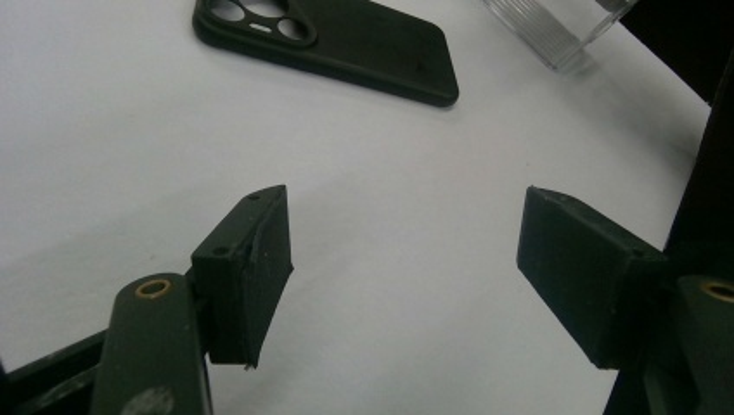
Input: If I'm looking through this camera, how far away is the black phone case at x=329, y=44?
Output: 0.220 m
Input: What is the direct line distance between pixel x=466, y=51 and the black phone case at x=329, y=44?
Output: 0.129 m
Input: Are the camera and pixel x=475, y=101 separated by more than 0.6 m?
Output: no
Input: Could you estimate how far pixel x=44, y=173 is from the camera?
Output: 0.139 m
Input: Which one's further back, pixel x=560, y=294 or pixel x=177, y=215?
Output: pixel x=177, y=215
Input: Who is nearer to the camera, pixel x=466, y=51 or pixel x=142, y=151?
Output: pixel x=142, y=151
